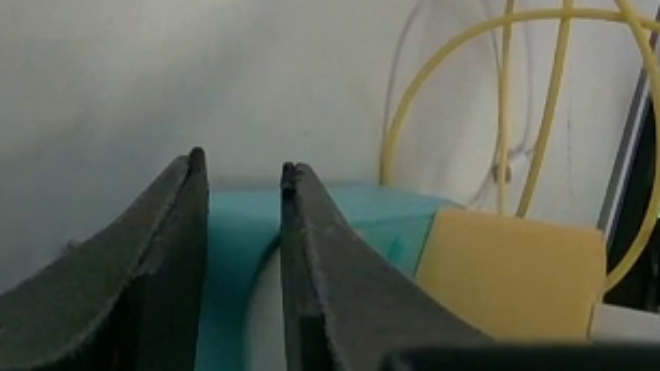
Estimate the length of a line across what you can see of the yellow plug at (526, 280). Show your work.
Actual size ≈ 4.3 cm
Edges: (420, 264), (603, 293)
Size in pixels = sqrt((603 - 420)^2 + (293 - 264)^2) = 185 px
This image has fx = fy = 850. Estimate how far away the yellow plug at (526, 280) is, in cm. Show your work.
Depth = focal length * actual size / size in pixels = 850 * 4.3 / 185 = 19.8 cm
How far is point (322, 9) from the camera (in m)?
0.253
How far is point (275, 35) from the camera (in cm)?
23.4
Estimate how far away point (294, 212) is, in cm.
11.7
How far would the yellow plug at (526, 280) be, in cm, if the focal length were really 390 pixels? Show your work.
Depth = focal length * actual size / size in pixels = 390 * 4.3 / 185 = 9.1 cm
